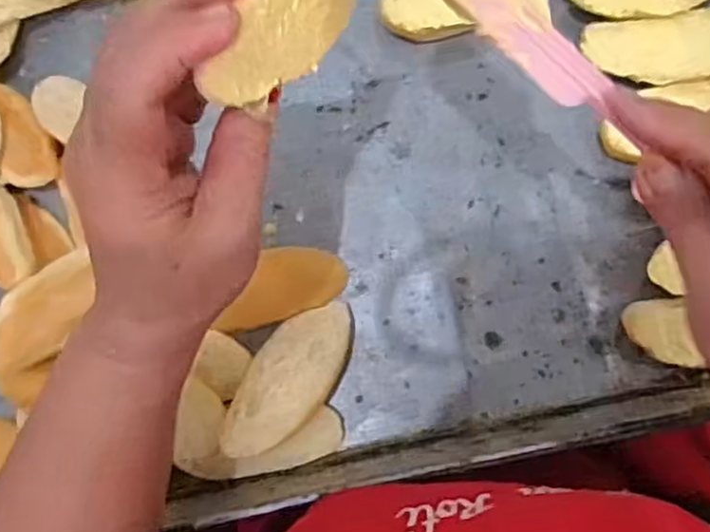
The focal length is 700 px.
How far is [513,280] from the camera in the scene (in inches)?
16.00

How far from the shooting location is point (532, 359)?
402mm

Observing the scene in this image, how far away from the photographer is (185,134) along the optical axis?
0.273 meters

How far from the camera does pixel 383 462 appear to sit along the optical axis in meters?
0.371

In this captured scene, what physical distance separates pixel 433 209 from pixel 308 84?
0.106 metres

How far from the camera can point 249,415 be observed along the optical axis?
1.236 feet

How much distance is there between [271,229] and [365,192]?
60 mm

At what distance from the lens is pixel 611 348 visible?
400 mm

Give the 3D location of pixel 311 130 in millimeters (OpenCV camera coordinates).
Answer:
(-25, -82, 414)

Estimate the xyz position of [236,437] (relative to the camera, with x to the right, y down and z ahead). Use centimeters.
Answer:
(-6.1, 8.7, 37.0)

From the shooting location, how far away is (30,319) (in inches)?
15.30

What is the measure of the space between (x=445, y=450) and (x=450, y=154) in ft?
0.551

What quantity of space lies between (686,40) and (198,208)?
30.1 cm

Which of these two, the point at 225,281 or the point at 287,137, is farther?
the point at 287,137

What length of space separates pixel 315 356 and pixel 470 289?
98 millimetres

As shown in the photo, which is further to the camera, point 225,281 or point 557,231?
point 557,231

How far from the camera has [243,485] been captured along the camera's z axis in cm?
38.2

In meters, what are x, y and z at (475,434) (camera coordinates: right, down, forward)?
(0.065, 0.090, 0.383)

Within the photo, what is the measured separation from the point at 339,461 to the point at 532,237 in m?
0.167

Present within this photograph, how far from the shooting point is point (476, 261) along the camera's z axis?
0.408 metres

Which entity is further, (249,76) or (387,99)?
(387,99)
